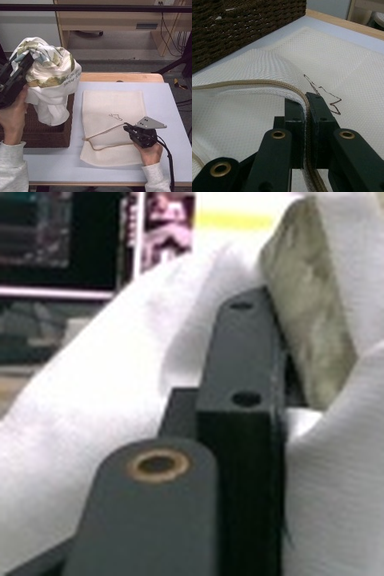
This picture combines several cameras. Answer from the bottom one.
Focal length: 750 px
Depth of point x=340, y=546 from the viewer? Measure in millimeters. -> 77 mm
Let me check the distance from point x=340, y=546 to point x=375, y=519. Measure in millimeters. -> 4 mm
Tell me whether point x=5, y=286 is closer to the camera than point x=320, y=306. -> no
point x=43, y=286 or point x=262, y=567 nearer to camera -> point x=262, y=567
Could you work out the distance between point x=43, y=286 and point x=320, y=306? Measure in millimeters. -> 1782 mm
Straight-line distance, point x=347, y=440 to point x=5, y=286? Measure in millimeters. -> 1790 mm
